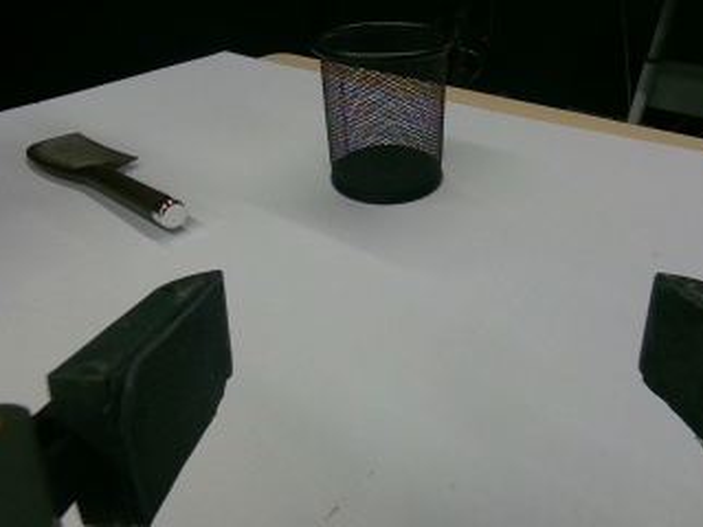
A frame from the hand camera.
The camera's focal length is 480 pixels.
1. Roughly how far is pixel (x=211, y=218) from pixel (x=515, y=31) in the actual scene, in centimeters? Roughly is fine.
approx. 176 centimeters
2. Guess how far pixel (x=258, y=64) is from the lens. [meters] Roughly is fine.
approx. 0.61 meters
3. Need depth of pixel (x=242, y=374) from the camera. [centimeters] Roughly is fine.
approx. 22 centimeters
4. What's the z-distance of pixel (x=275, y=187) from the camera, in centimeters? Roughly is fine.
approx. 35 centimeters
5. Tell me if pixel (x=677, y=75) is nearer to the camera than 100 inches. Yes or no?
yes
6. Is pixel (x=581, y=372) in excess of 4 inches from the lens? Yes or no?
yes
